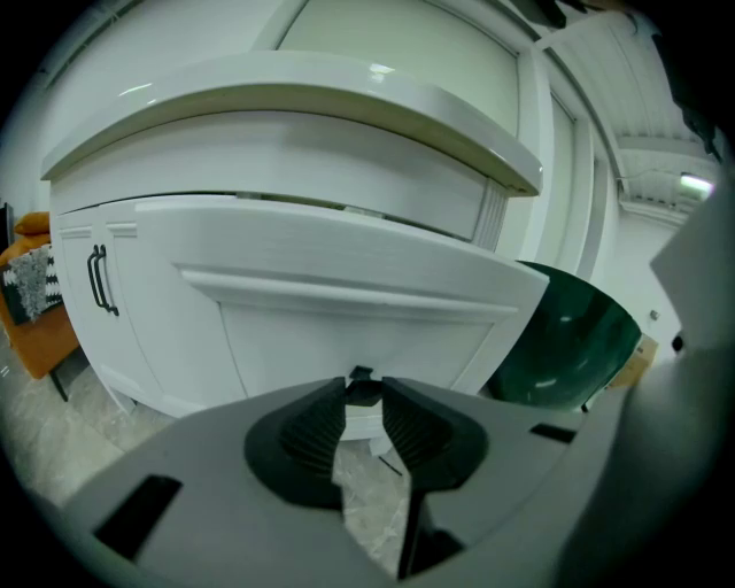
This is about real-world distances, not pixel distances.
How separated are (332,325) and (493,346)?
0.151 m

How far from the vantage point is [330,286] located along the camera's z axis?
3.96 inches

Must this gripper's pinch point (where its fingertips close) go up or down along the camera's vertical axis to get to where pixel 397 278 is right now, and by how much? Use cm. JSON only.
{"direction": "up", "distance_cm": 6.2}

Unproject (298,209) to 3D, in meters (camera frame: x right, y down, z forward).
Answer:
(-0.035, -0.044, 0.082)

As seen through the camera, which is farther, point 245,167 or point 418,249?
point 245,167

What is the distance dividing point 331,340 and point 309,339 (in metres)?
0.015

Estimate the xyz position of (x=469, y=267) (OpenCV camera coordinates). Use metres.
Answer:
(0.071, -0.018, 0.109)

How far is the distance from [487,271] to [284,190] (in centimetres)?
19.2

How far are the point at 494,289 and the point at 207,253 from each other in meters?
0.200

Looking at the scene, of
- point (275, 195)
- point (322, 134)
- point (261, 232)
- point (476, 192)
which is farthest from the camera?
point (476, 192)

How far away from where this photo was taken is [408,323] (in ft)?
0.393

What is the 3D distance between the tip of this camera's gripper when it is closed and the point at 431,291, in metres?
0.065

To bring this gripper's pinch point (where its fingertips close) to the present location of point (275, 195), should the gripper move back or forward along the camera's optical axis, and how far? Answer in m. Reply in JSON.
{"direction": "forward", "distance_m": 0.041}

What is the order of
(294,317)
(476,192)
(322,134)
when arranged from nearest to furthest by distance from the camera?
1. (294,317)
2. (322,134)
3. (476,192)

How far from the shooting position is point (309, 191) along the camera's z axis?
15.1cm

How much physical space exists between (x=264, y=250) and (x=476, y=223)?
0.235 m

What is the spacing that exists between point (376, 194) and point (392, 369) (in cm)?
16.6

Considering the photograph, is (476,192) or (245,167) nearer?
(245,167)

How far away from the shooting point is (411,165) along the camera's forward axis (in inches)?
6.05

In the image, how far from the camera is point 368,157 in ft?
0.474

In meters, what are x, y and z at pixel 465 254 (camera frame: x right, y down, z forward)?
(0.067, -0.026, 0.106)

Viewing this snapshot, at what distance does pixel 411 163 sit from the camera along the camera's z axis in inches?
6.00

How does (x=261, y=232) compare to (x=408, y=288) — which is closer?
(x=261, y=232)

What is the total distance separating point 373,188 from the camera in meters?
0.160

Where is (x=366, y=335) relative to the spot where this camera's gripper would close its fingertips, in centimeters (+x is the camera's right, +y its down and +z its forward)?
(-0.8, -2.3, 0.9)

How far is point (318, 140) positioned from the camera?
12.9cm

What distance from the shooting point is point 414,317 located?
0.386 feet
